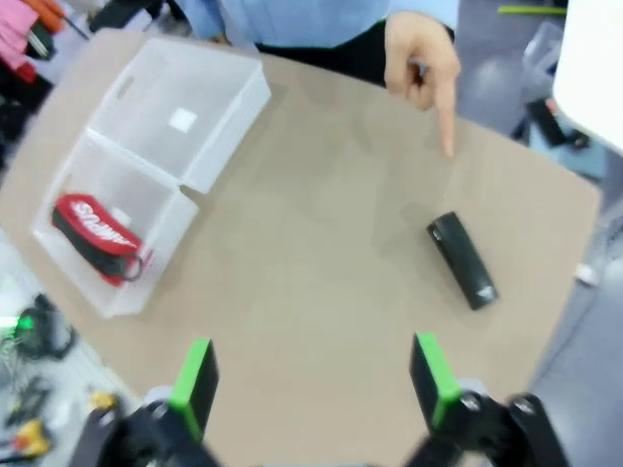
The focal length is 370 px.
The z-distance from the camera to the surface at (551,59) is 124 cm.
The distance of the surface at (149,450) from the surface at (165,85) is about 69 cm.
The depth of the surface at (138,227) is 56 cm.
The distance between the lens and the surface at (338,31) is 57 cm.
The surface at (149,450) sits 9 cm from the camera.
